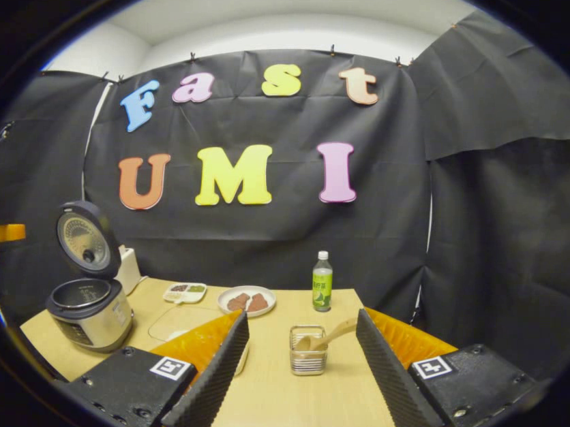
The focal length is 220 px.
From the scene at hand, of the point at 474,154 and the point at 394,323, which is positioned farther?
the point at 474,154

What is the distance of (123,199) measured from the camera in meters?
0.885

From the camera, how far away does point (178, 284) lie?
790mm

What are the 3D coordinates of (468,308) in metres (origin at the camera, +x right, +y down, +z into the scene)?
(0.715, 0.406, 0.548)

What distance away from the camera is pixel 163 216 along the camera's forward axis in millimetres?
919

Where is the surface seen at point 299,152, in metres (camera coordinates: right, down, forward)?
(0.063, -0.309, 0.943)

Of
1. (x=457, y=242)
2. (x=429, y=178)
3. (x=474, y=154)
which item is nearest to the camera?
(x=474, y=154)

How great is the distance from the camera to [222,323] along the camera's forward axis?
12.0cm

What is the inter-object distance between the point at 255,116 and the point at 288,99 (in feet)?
0.610

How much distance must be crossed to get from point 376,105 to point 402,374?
1150 mm

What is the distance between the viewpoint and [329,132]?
92.5 centimetres

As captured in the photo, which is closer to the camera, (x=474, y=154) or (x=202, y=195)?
(x=474, y=154)

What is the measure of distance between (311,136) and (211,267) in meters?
0.815

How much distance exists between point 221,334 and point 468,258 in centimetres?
90.1

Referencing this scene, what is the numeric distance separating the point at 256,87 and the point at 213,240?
86.0 cm

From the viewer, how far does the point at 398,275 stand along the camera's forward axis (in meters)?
0.902

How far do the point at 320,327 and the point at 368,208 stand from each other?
0.660 metres

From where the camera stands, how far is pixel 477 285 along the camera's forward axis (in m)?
0.529

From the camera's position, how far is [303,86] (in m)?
0.914

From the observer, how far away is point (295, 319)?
582 mm

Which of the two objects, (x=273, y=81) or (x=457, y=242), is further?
(x=273, y=81)

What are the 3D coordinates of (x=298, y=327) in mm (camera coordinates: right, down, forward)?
(26, 283, 417)

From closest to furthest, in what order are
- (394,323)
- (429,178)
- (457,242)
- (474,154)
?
(394,323) < (474,154) < (457,242) < (429,178)
